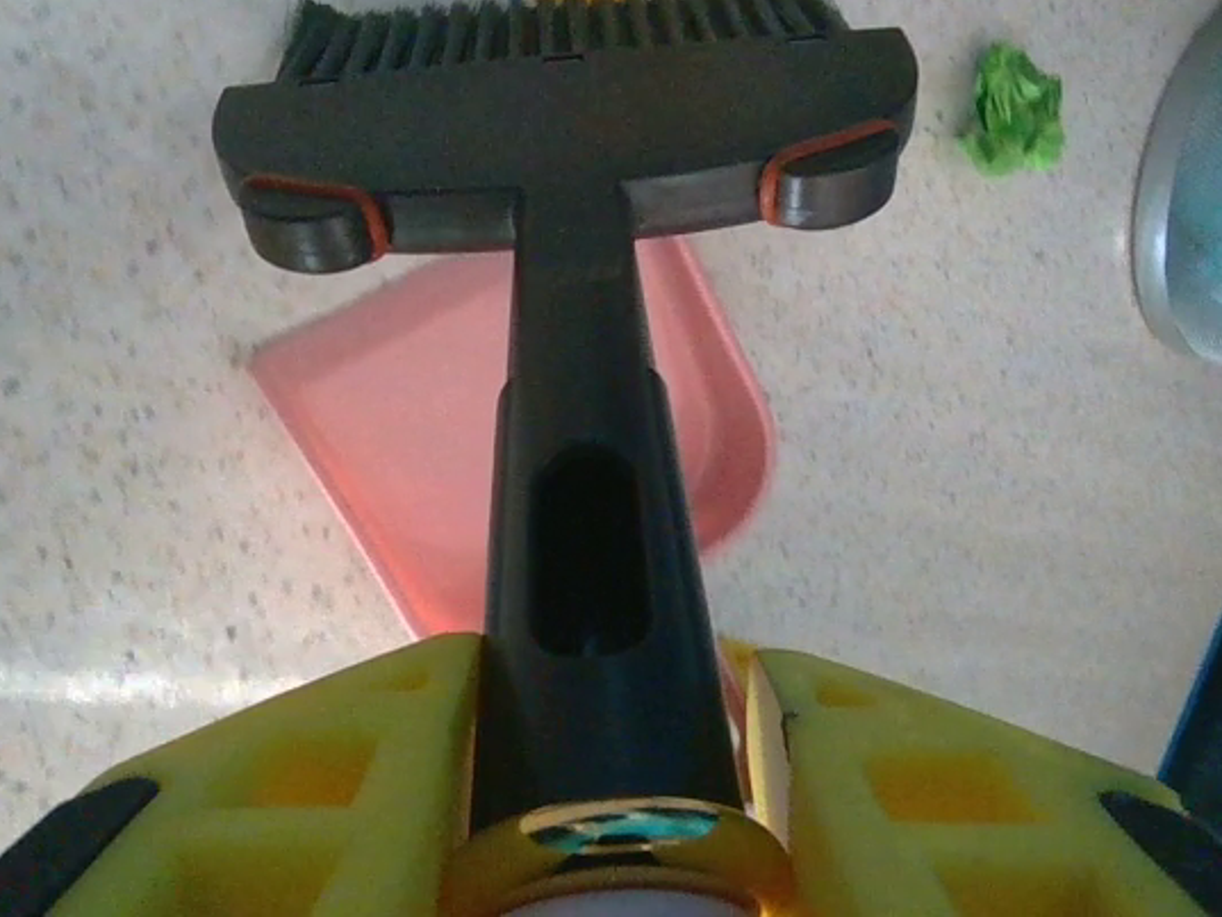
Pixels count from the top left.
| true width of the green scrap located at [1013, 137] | 3.7 cm |
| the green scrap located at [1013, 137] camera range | 36.0 cm |
